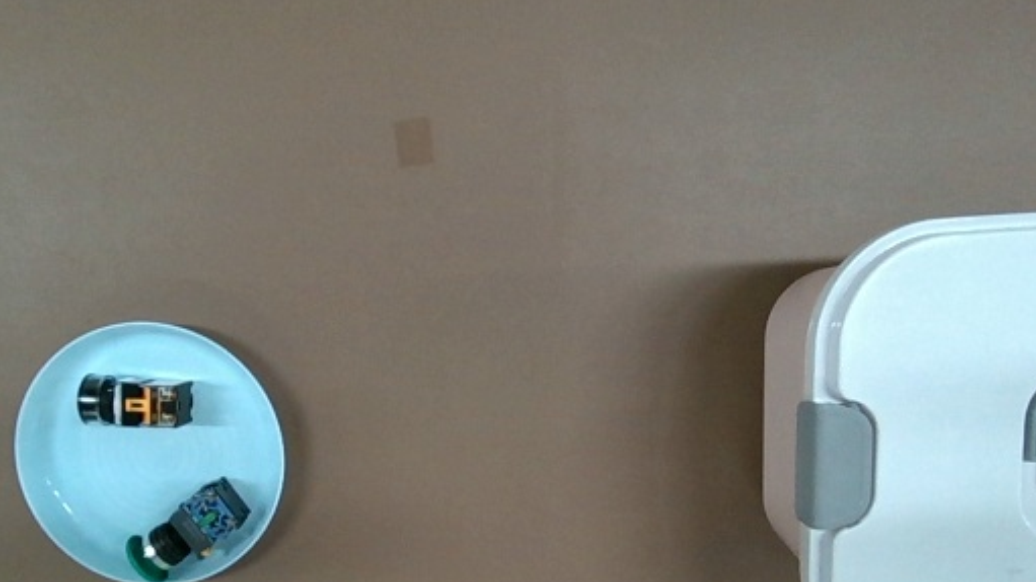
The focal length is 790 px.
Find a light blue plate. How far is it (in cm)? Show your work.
Position in the image: (102, 485)
Edge pixels: (15, 455), (282, 455)
Span in the image = 282 - 15 = 267 px
True span ≈ 18.4 cm
Distance from the camera = focal length * true span / span in the image = 790 * 18.4 / 267 = 54.4 cm
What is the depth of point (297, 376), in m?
0.55
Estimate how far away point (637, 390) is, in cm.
54.4
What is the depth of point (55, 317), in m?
0.54
